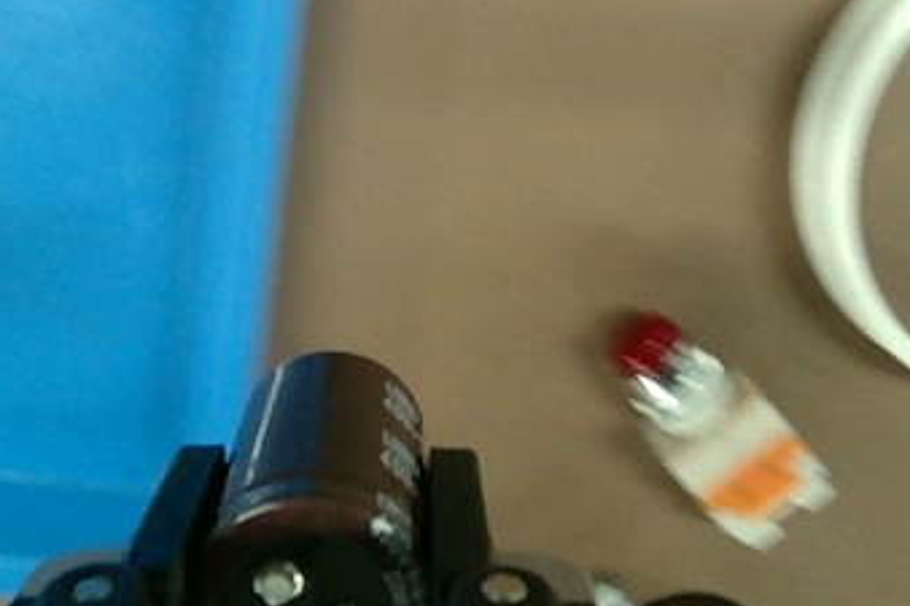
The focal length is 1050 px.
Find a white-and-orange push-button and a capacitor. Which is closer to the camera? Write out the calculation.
White-and-orange push-button: pixel (725, 443), depth: about 32.2 cm
Capacitor: pixel (313, 529), depth: about 12.3 cm
Compare the depths: 12.3 < 32.2
Answer: capacitor
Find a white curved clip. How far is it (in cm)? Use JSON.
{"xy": [830, 157], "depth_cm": 31.6}
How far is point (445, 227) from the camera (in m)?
0.33
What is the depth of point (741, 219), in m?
0.34
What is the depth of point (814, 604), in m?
0.37
